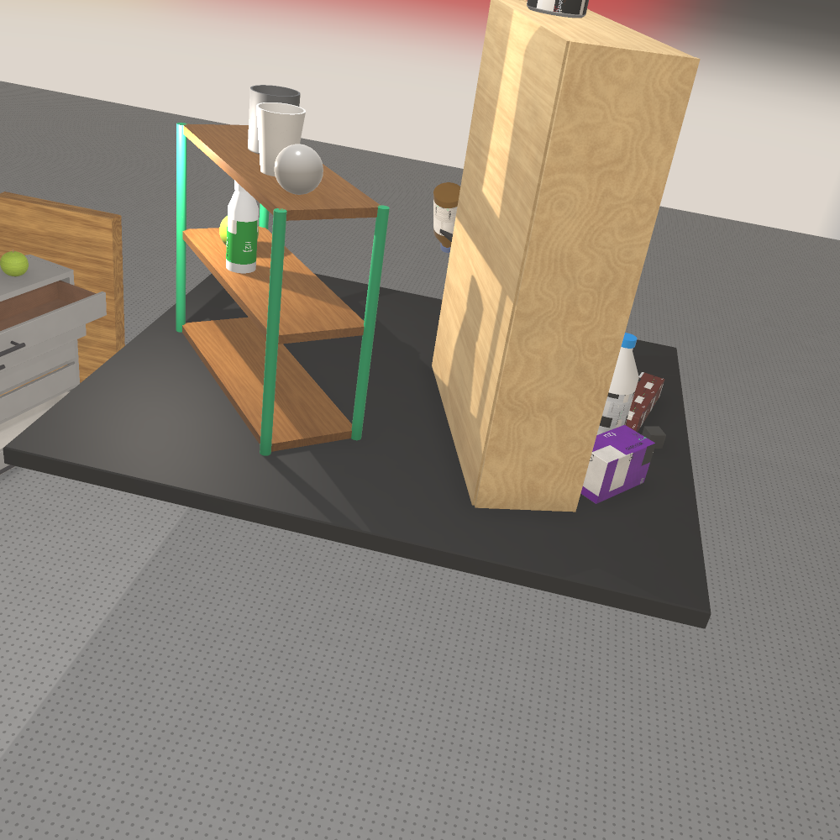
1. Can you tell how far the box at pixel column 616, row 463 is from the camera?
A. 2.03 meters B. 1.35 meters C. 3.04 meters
B
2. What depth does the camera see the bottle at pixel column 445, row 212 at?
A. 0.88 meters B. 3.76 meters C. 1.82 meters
C
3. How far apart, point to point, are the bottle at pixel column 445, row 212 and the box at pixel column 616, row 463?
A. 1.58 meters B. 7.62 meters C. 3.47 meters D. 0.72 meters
D
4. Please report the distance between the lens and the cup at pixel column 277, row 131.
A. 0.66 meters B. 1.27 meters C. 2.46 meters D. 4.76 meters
B
